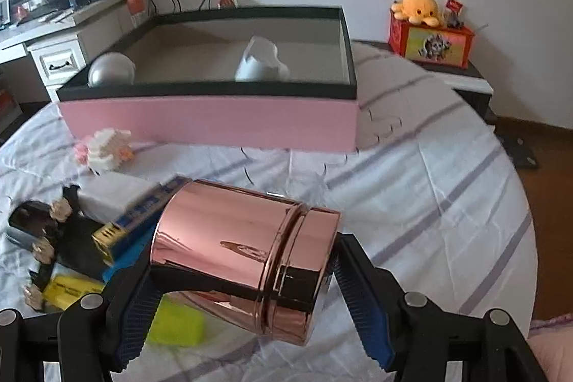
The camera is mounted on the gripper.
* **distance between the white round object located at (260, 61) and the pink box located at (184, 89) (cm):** 6.5
